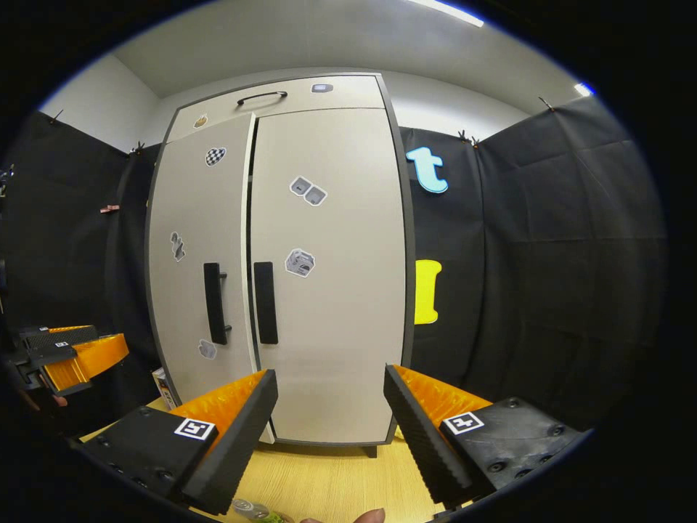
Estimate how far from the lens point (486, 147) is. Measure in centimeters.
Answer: Roughly 98.5 cm from the viewpoint.
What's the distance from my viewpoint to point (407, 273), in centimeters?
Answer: Around 36.4 cm.
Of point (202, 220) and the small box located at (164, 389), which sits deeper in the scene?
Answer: I'd go with the small box located at (164, 389).
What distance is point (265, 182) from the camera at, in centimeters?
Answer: It's roughly 34.4 cm from the lens.
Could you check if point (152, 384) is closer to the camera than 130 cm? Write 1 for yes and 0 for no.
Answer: 1
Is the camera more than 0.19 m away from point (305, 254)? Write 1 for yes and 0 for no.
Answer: 1
